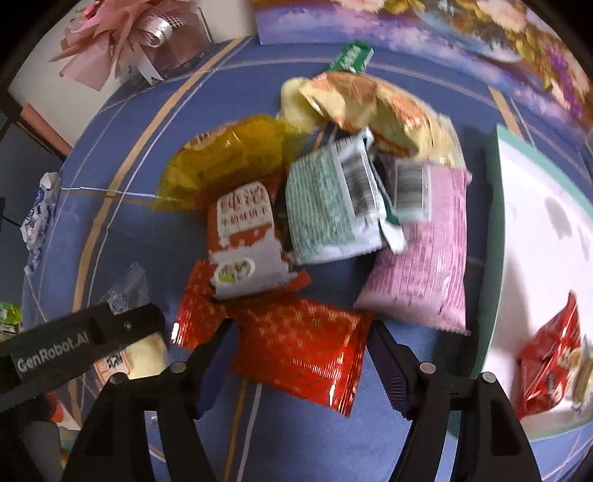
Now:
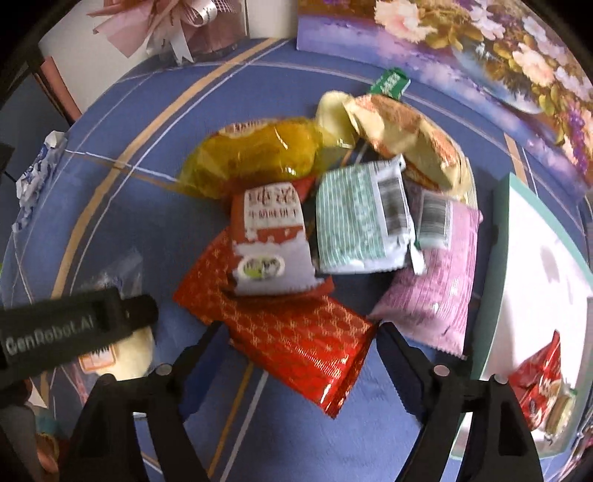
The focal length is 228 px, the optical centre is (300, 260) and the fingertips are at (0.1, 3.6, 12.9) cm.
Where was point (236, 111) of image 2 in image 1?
[209, 119]
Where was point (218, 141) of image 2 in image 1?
[184, 155]
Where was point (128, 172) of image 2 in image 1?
[119, 199]
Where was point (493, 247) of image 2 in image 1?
[490, 206]
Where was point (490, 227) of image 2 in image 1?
[485, 186]
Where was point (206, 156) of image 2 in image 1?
[176, 172]
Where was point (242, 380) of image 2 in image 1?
[241, 392]
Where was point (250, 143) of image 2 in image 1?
[213, 151]
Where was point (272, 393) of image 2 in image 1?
[269, 403]
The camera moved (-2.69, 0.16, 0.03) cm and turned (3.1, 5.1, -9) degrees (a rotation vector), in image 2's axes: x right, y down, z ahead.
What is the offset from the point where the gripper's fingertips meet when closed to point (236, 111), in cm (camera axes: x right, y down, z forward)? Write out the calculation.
Same point in image 1: (209, 119)
Lens distortion: too large to triangulate
Depth ≈ 20.9 cm
Right of the camera ≈ -7.1 cm
Down from the camera ≈ -16.7 cm
From the fingertips = (right, down, depth) - fingertips = (-7.1, -16.7, 20.9) - (0.1, 3.6, 12.9) = (-7.2, -20.3, 8.0) cm
Would the fingertips close on that exact spot? no
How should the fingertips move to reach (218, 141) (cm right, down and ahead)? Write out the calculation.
Same point in image 1: (184, 155)
Lens distortion: too large to triangulate
Depth ≈ 14.8 cm
Right of the camera ≈ -6.2 cm
Down from the camera ≈ -9.1 cm
From the fingertips = (right, down, depth) - fingertips = (-6.2, -9.1, 14.8) - (0.1, 3.6, 12.9) = (-6.3, -12.7, 1.9) cm
Would the fingertips close on that exact spot? no
